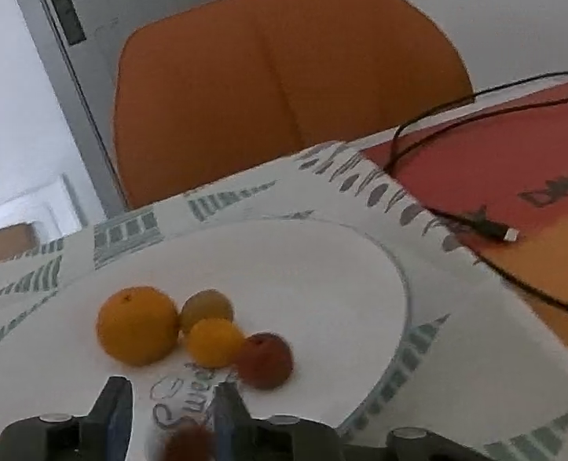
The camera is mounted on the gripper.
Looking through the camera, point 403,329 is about 0.21 meters away.
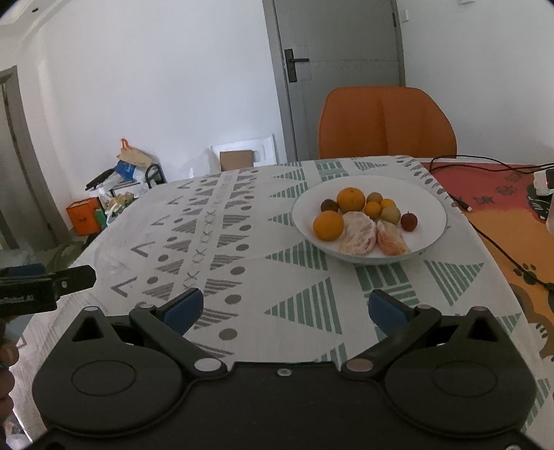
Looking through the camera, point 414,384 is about 0.04 meters away.
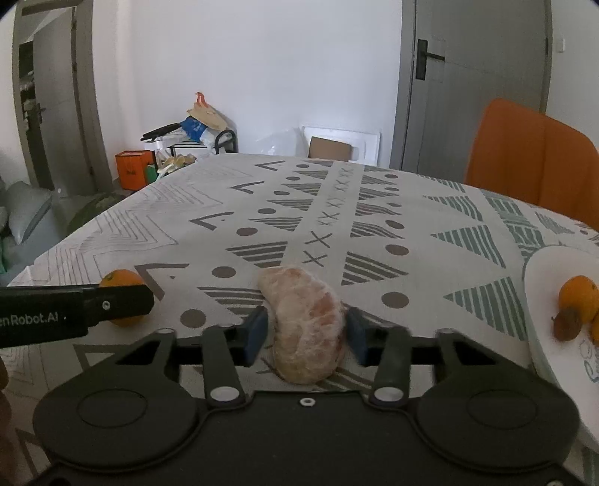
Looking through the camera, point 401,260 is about 0.21 meters away.
